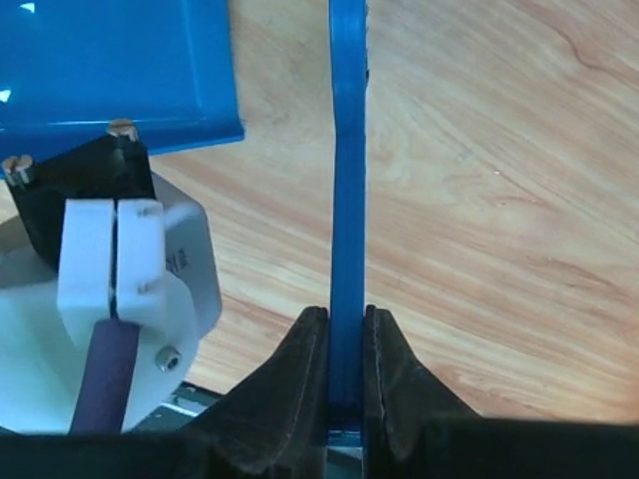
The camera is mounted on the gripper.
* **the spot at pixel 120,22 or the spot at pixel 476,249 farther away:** spot at pixel 476,249
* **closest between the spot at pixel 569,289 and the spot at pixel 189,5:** spot at pixel 189,5
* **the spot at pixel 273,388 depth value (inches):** 3.7
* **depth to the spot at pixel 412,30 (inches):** 9.5
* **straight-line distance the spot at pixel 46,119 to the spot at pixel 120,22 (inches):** 2.1
